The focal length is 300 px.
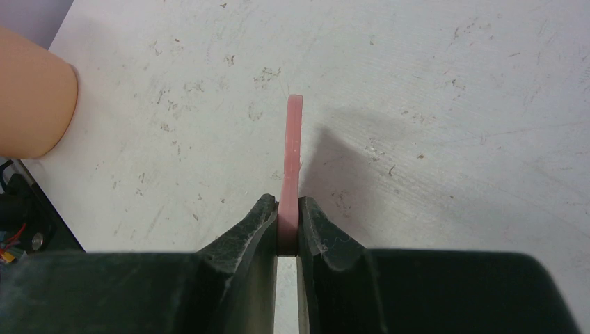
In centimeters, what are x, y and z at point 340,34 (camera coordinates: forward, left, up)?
(33.5, -5.3, 14.7)

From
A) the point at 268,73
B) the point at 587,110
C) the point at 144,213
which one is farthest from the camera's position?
the point at 144,213

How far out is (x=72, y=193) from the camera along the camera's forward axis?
49.9 centimetres

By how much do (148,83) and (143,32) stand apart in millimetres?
107

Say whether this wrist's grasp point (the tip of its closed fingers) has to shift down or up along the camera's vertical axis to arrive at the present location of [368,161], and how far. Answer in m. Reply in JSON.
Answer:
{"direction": "up", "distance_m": 0.023}

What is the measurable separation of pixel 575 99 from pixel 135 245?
0.491 metres

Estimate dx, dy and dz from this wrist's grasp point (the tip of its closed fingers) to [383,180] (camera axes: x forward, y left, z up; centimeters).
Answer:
(13.1, -8.7, 0.5)

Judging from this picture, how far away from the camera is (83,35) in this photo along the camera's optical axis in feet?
1.969

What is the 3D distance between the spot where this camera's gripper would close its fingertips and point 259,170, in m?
0.197

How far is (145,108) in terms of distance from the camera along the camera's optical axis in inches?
18.12

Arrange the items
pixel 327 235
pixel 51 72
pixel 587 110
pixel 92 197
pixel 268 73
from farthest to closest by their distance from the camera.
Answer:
pixel 51 72, pixel 92 197, pixel 268 73, pixel 587 110, pixel 327 235

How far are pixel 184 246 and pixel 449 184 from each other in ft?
0.986

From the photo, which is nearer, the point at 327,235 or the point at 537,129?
the point at 327,235

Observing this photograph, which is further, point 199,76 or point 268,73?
point 199,76

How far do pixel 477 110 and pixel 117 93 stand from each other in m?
0.521

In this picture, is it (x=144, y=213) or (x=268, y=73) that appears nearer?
(x=268, y=73)

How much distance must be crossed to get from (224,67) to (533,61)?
13.12 inches

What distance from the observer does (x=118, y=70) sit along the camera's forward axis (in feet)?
1.693

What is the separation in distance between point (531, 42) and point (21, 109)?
2.293 ft

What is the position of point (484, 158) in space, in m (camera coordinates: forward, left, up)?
(0.247, -0.158, 0.006)

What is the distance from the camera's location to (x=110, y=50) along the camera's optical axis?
0.542 meters

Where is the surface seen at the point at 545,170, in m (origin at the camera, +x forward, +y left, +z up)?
(0.228, -0.193, -0.003)

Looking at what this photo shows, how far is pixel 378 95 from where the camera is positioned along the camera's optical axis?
299mm

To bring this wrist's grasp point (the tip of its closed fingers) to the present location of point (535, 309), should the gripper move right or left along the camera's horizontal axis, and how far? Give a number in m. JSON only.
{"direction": "right", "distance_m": 0.027}

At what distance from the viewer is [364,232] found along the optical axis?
277mm

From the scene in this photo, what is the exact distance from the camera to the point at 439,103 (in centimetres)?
27.3

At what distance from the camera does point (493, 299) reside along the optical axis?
0.097 feet
